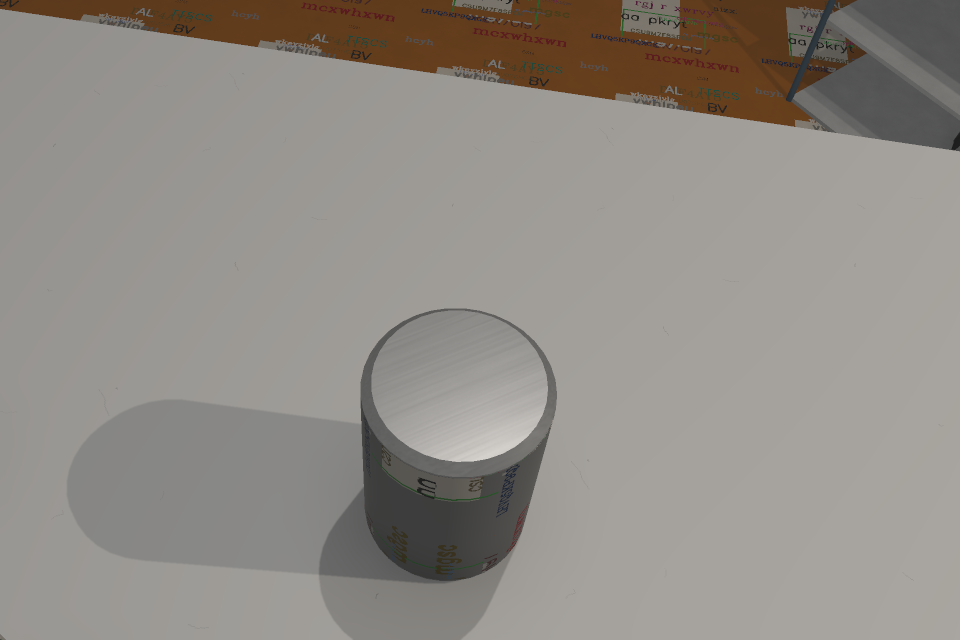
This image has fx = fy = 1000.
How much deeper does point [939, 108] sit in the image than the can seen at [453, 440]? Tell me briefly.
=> Point [939, 108] is 1620 mm farther back.
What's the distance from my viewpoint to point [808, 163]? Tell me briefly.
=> Approximately 610 mm.
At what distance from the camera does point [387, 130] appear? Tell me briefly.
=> I'd estimate 598 mm.
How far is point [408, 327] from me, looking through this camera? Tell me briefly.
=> I'd say 384 mm.
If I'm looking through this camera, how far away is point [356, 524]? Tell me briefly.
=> 453 mm, roughly.
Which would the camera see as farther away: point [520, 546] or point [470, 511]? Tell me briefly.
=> Farther: point [520, 546]
